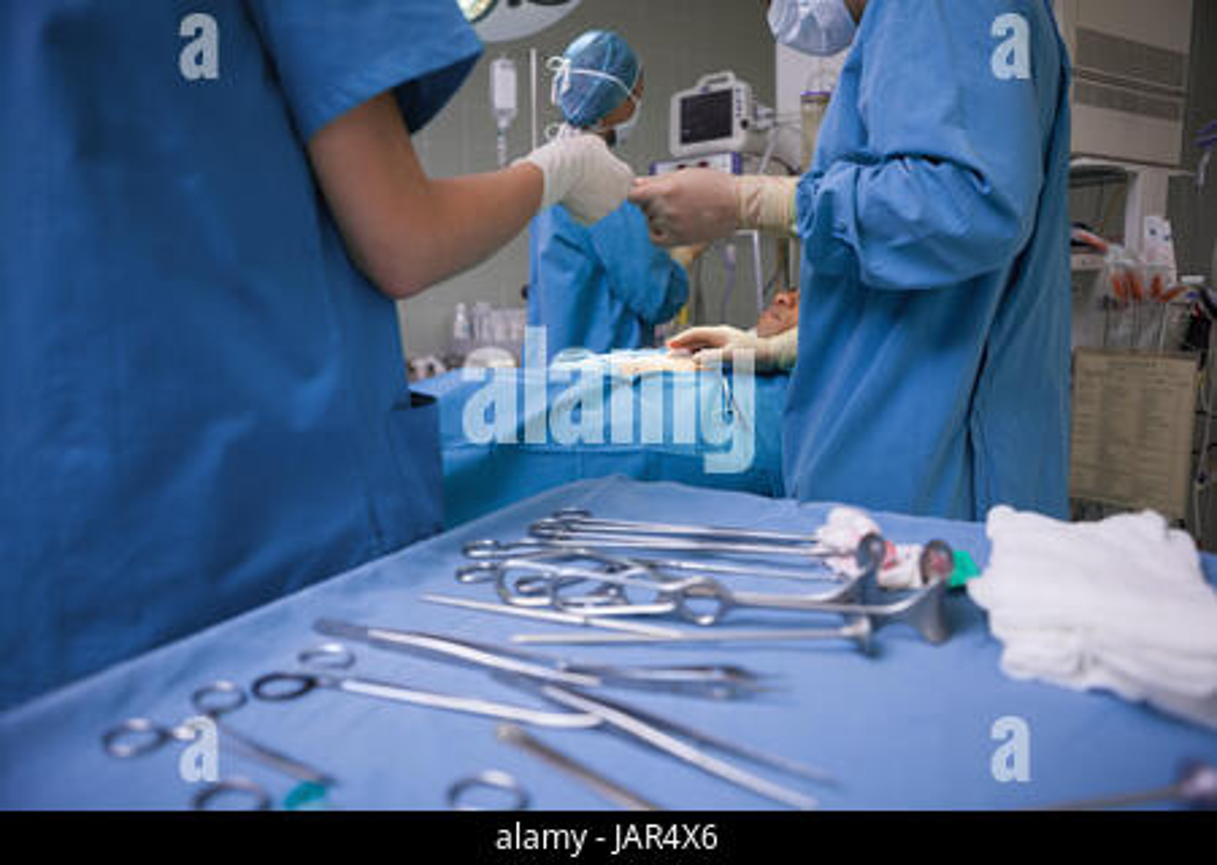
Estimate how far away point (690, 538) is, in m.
0.883
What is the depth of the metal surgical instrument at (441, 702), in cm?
53.1
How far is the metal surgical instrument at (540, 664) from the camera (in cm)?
55.7
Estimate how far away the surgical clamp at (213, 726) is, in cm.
48.1
